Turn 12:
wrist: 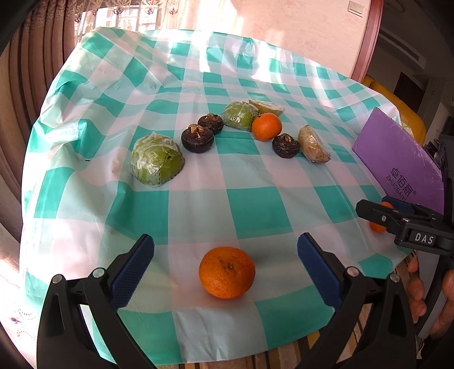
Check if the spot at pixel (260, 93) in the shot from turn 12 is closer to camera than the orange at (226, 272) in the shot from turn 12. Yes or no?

No.

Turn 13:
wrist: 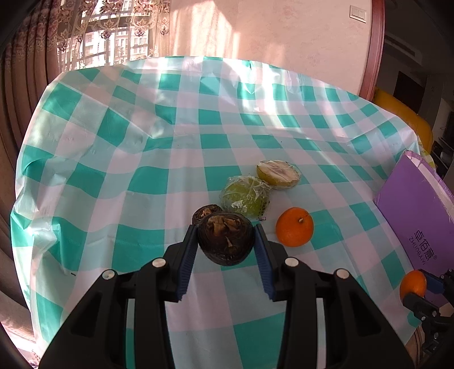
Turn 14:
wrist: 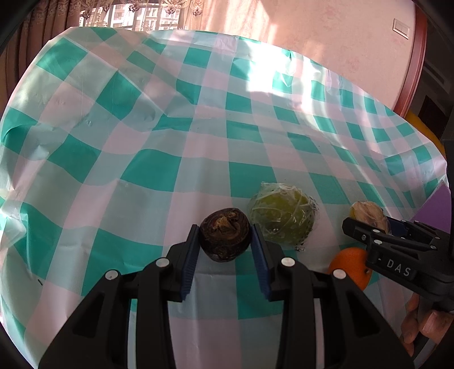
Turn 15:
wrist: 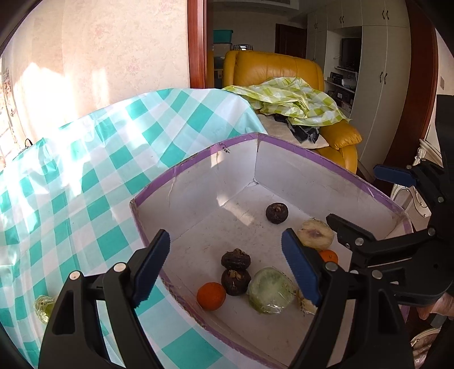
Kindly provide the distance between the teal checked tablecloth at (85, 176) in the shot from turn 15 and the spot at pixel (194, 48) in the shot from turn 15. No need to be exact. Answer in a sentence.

Taking depth into account, the teal checked tablecloth at (85, 176) in the shot from turn 15 and the spot at pixel (194, 48) in the shot from turn 15 are 59 cm apart.

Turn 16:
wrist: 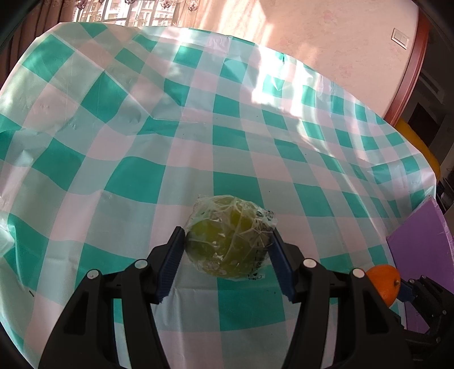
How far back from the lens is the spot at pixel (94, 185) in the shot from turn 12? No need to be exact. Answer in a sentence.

Relative to the camera, the spot at pixel (94, 185) in the shot from turn 12 sits at a depth of 13 cm.

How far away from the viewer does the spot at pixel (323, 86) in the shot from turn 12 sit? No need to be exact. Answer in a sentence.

The estimated depth of the spot at pixel (323, 86) in the shot from turn 12 from the camera is 52 cm.

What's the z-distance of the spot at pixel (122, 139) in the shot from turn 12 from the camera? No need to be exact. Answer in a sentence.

The photo places the spot at pixel (122, 139) in the shot from turn 12 at a depth of 18 cm.

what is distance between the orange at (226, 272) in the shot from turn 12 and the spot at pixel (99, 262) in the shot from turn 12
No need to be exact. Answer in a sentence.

Going straight from the orange at (226, 272) in the shot from turn 12 to the spot at pixel (99, 262) in the shot from turn 12 covers 8 cm.

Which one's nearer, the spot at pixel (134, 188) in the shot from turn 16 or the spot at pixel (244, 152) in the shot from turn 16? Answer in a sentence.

Checking the spot at pixel (134, 188) in the shot from turn 16 against the spot at pixel (244, 152) in the shot from turn 16, the one with less depth is the spot at pixel (134, 188) in the shot from turn 16.

